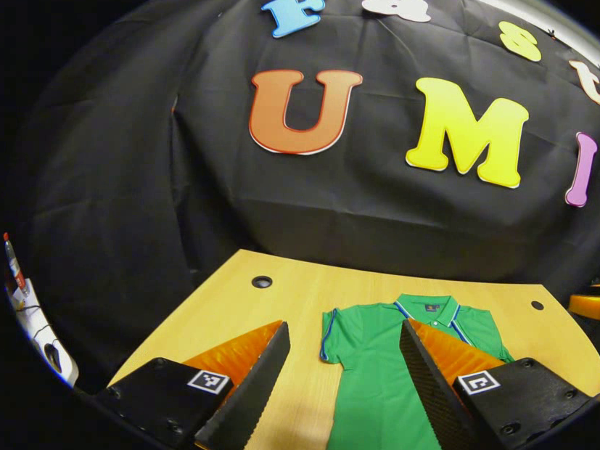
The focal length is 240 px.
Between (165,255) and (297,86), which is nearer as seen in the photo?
(297,86)

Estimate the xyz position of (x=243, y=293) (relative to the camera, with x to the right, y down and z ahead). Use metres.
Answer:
(-0.135, 0.173, 0.499)

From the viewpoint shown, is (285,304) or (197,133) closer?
(285,304)

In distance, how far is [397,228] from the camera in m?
0.558

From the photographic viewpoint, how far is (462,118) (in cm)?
41.7

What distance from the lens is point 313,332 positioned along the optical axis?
392 millimetres

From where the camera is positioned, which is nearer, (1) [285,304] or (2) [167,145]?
(1) [285,304]

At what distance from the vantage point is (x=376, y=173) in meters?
0.528

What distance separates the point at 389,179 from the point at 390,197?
0.170 ft

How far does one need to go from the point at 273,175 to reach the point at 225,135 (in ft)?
0.642

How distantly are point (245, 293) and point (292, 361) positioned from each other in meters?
0.219

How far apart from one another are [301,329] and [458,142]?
23.71 inches

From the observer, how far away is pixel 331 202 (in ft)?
1.905

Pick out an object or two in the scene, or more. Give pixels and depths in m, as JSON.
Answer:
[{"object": "shirt", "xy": [389, 402], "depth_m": 0.227}]

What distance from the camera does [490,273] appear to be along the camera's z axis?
0.524 meters

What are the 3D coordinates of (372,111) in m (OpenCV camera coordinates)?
(0.161, -0.320, 0.487)

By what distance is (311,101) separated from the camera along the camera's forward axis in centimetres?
52.0

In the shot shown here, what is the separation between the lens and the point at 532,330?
0.286 meters
